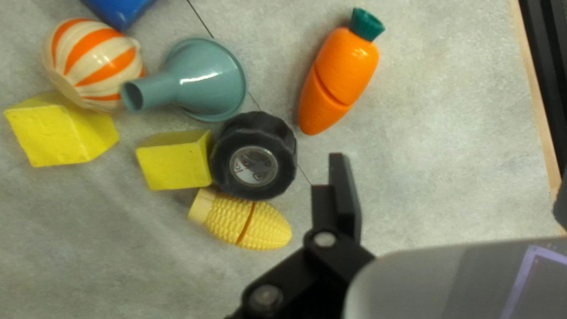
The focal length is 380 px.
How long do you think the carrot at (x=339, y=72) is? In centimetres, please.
About 8.0 centimetres, I think.
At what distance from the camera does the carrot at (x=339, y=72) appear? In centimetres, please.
About 21.4 centimetres.
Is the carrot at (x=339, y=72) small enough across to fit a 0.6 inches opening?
no
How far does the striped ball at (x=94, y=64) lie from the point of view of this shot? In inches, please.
Close to 7.6 inches.
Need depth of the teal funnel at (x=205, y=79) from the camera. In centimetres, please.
22.1 centimetres, roughly.
